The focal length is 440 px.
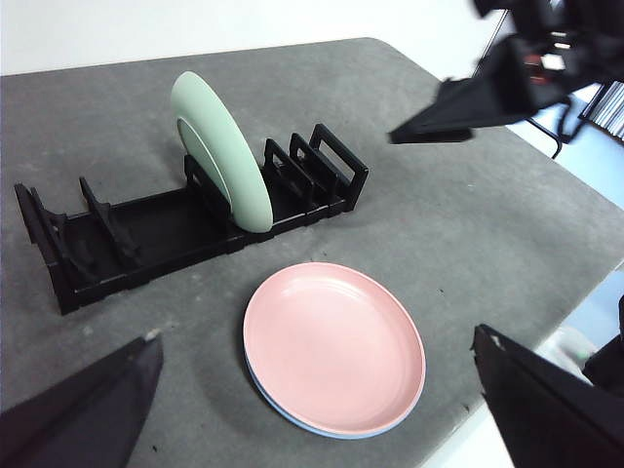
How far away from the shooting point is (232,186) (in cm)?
45.5

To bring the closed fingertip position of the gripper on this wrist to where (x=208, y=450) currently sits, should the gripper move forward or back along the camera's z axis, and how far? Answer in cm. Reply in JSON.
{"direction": "forward", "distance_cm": 27.3}

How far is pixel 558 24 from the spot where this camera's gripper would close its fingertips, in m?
0.280

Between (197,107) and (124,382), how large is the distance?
382 mm

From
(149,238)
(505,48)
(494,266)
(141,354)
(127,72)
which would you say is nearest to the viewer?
(141,354)

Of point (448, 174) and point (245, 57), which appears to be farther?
point (245, 57)

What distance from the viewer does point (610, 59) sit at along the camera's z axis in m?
0.286

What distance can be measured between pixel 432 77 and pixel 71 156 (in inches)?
32.62

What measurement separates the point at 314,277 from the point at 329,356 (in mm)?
97

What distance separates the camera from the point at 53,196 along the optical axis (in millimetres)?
550

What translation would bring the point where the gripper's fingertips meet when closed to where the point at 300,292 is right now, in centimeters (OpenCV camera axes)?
(-2.3, 3.9, 40.1)

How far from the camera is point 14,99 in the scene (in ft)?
2.151

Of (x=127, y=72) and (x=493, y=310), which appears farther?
(x=127, y=72)

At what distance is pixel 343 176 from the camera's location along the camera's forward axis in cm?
64.0

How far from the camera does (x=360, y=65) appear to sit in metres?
1.035

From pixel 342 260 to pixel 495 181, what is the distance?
399 mm

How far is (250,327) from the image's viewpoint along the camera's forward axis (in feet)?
1.522

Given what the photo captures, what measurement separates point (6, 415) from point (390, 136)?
11.18 inches

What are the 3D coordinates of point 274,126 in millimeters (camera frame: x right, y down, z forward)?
(-79, -190, 777)

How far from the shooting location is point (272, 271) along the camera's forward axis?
556mm

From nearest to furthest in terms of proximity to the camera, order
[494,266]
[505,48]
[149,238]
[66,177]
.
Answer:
[505,48], [149,238], [66,177], [494,266]

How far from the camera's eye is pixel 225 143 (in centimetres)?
43.0

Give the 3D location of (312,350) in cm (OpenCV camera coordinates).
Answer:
(-0.8, 12.7, 48.2)

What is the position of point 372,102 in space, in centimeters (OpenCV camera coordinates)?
(11.1, -27.4, 92.3)

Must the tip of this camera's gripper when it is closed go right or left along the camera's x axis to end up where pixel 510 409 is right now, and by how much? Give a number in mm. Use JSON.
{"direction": "right", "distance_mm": 43}

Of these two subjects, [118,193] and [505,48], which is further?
[118,193]

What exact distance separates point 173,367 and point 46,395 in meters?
0.378
